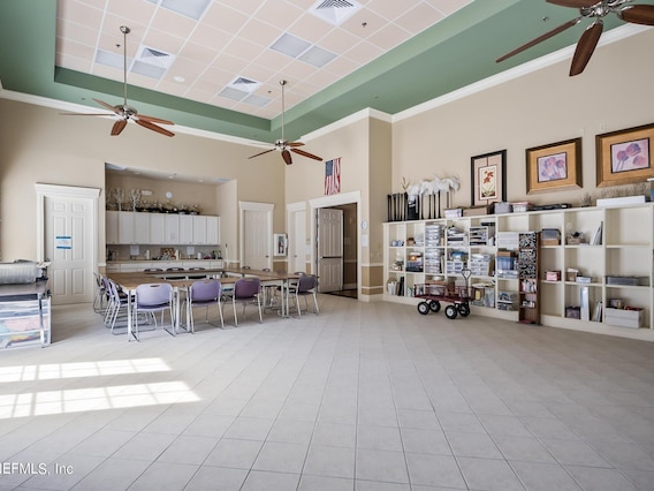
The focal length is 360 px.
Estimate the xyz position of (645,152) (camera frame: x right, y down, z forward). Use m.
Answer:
(4.38, -1.28, 5.18)

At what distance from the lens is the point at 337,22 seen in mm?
5544

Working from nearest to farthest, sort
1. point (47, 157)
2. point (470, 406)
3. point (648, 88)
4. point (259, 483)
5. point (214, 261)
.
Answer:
point (259, 483)
point (470, 406)
point (648, 88)
point (47, 157)
point (214, 261)

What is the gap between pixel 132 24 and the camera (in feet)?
17.9

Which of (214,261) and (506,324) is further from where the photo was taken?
(214,261)

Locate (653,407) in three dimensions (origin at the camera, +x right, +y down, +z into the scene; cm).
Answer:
(256, 127, 296)

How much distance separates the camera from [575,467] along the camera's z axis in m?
2.15

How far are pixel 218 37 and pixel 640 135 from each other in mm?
6434

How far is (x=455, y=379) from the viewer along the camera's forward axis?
139 inches

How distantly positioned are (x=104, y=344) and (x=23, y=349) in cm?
89

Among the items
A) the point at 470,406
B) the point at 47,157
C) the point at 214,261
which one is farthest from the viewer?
the point at 214,261

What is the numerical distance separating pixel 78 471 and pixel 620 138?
23.4 ft

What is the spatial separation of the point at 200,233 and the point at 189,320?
508 centimetres

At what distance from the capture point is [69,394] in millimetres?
3072

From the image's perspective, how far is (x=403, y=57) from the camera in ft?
20.2

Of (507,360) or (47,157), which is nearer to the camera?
(507,360)

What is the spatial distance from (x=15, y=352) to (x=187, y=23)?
5.11m

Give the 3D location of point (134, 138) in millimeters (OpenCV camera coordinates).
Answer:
(-4581, -2526, 8489)

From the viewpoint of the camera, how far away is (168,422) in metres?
2.60

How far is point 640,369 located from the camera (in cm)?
386

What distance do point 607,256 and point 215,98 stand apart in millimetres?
7971

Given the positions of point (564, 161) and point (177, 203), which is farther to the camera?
point (177, 203)

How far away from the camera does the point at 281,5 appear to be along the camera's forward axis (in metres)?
5.14
